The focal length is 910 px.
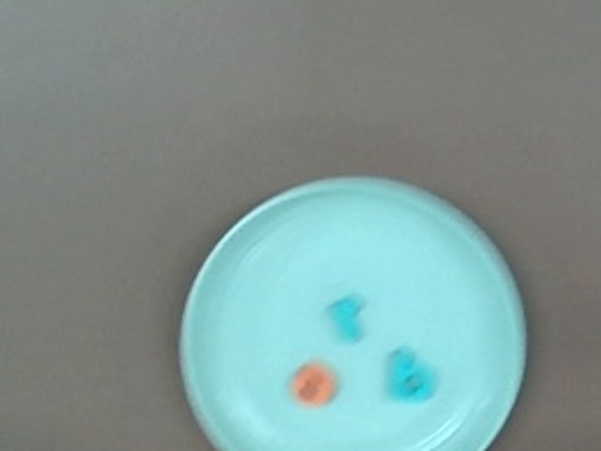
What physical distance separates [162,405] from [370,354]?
0.445ft

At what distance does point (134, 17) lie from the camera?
0.54m

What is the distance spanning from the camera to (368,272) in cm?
53.9

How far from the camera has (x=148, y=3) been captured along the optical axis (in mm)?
540

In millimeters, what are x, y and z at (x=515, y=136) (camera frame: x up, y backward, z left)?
(51, -524, -125)

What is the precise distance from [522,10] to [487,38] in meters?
0.03

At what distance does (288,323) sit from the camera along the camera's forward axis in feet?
1.80

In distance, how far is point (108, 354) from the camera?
1.868 ft

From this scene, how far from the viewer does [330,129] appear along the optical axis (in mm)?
536

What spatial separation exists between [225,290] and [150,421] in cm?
10.2

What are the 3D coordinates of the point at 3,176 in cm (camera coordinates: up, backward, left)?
(2.7, -56.3, 17.4)

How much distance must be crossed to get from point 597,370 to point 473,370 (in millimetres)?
77

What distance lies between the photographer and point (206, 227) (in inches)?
21.74

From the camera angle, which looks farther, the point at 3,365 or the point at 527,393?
the point at 3,365

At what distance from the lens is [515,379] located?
517 mm

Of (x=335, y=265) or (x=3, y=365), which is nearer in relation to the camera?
(x=335, y=265)

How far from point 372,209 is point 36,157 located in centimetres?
20.1

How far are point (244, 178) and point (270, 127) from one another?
34 mm

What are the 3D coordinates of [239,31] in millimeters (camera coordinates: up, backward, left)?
(108, -535, 33)

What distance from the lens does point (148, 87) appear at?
54.6 cm
